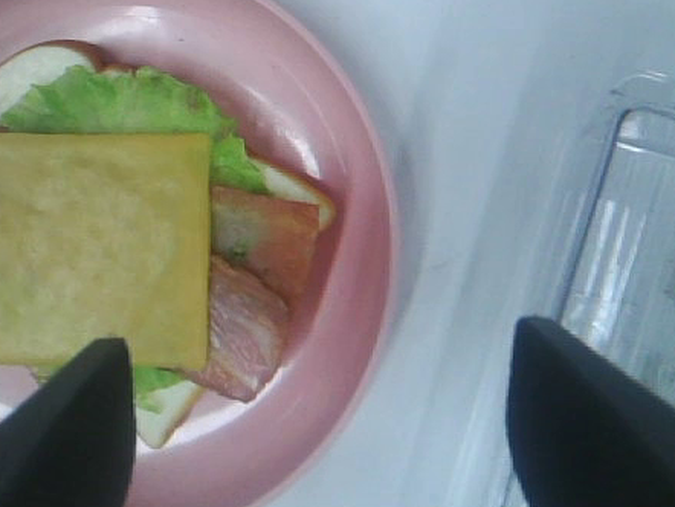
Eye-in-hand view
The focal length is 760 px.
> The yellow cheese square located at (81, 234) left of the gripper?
yep
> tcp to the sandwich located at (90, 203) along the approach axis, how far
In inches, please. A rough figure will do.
Roughly 6 in.
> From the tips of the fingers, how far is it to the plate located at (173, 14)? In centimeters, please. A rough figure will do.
I'd put it at 19 cm.
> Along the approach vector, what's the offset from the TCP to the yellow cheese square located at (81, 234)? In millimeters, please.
Estimated 139 mm.
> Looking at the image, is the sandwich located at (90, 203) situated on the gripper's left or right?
Left, as far as I can tell.
